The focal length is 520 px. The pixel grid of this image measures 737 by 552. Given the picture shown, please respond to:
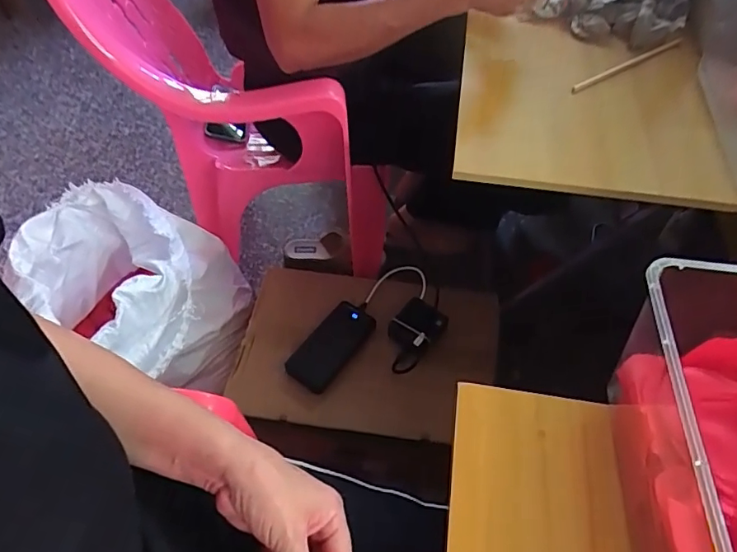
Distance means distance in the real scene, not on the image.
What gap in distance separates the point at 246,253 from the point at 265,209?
129 mm

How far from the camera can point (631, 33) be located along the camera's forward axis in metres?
0.79

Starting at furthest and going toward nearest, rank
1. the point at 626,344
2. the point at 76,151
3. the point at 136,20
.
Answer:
1. the point at 76,151
2. the point at 136,20
3. the point at 626,344

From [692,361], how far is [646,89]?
0.50 m

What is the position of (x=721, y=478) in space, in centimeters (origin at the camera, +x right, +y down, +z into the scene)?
(24.5, 14.0, 35.8)

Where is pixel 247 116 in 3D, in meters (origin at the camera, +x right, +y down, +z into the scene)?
(-0.174, -0.230, 0.744)

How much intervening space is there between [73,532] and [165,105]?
653 mm

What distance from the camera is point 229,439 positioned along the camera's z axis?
371 millimetres

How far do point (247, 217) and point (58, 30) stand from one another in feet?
3.62

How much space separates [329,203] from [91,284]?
0.59 metres

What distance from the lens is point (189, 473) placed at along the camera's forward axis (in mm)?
381

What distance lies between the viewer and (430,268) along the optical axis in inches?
46.82

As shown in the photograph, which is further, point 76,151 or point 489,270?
point 76,151

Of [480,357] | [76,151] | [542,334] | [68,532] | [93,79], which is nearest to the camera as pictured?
[68,532]

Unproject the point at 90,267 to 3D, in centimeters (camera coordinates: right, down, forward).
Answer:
(-47.9, -1.5, 88.8)

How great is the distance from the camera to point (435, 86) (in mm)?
895

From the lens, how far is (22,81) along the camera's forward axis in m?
1.60

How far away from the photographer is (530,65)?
30.48 inches

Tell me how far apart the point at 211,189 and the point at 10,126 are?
903 millimetres

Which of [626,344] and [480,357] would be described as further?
[480,357]

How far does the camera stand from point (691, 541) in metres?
0.33

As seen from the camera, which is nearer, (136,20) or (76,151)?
(136,20)

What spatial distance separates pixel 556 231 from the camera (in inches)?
46.31
